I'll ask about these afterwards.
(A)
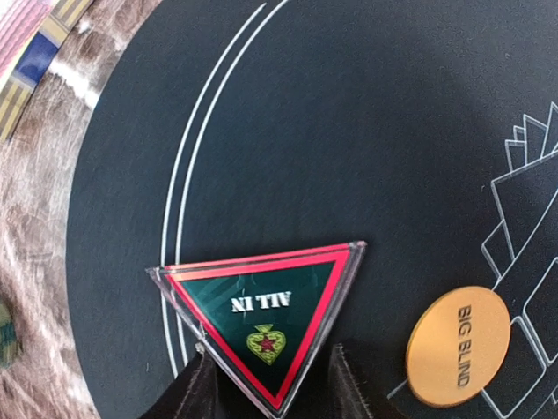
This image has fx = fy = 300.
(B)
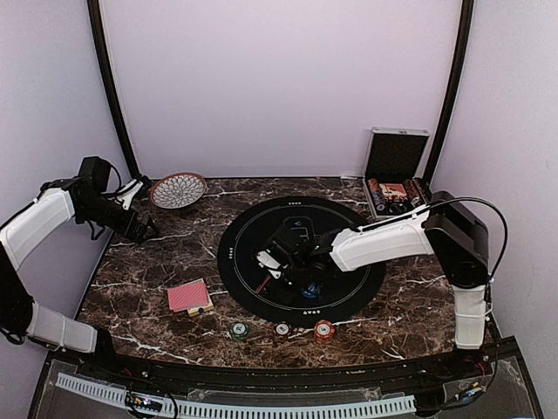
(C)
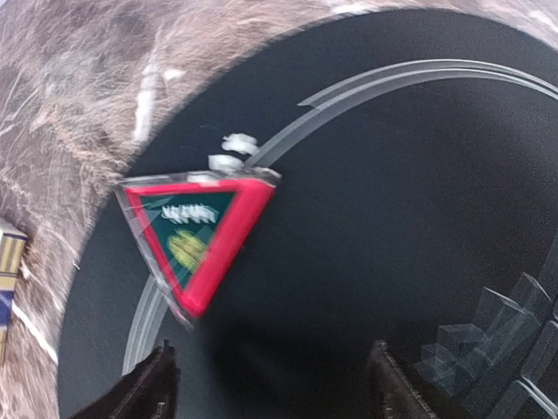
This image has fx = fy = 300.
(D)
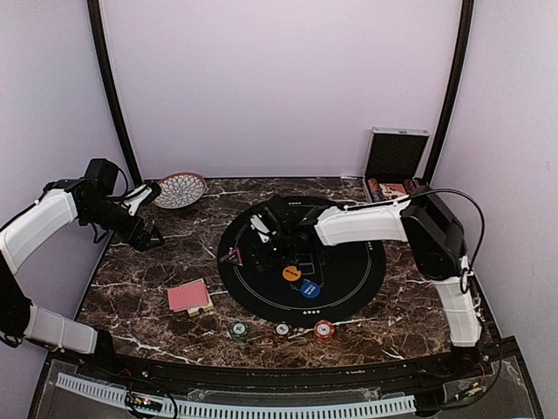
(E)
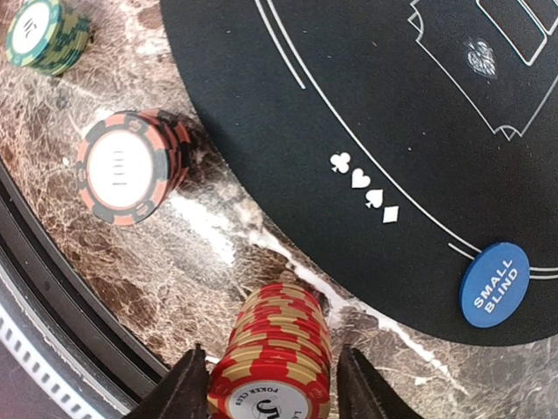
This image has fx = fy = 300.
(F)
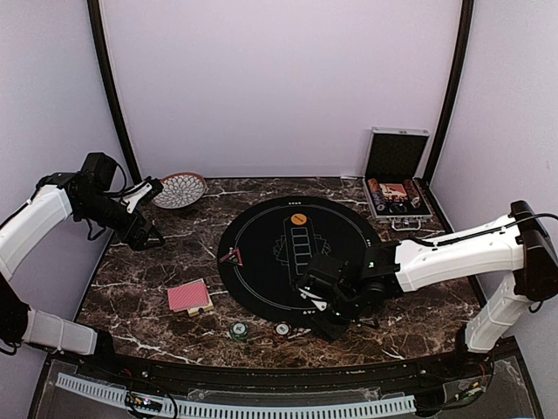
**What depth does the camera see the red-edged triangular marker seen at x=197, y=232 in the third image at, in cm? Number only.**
11.9

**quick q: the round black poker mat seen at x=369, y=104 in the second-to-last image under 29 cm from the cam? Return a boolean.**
true

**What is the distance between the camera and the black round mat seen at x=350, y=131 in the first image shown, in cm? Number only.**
10.2

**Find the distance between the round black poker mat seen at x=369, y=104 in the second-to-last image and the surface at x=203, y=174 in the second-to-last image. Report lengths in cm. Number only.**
7.9

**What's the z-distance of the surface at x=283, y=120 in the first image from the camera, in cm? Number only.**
10.2

